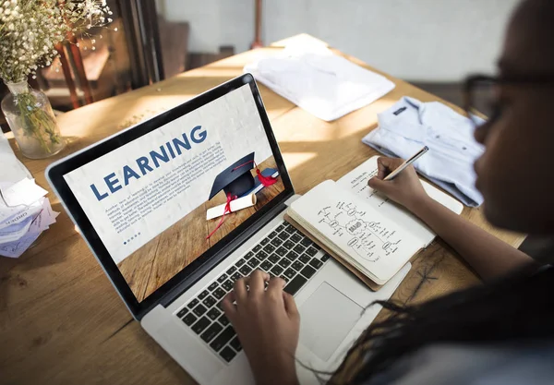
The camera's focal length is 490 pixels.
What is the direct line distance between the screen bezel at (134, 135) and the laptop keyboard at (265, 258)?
About 0.230 m.
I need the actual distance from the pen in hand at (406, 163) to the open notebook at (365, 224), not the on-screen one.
About 0.120 m.
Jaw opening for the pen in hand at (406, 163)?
About 0.009 m.
